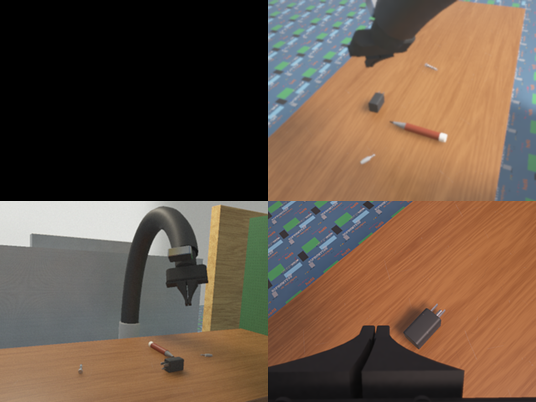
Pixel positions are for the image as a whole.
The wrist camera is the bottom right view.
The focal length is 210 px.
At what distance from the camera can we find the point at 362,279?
33.9 centimetres

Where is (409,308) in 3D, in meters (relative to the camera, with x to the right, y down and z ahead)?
(0.011, 0.010, 0.308)

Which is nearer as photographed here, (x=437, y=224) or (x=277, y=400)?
(x=277, y=400)

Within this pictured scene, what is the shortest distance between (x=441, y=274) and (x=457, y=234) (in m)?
0.081

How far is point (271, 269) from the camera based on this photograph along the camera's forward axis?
3.915 feet

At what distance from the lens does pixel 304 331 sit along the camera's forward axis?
12.47 inches

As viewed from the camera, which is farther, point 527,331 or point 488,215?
point 488,215

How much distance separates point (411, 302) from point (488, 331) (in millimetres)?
112

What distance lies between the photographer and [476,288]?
305mm

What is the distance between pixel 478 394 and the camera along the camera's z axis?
251 mm

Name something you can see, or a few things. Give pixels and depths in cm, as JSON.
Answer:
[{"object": "plug", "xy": [423, 326], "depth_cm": 26.1}]

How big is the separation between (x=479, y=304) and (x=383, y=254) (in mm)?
173

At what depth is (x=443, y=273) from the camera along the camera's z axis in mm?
322

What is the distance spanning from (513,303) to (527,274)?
0.051 meters

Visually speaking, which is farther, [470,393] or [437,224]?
[437,224]

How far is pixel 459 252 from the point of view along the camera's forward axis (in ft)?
1.094

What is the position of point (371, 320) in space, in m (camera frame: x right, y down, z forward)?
(-0.046, 0.028, 0.308)

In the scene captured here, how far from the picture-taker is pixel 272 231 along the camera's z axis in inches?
51.99
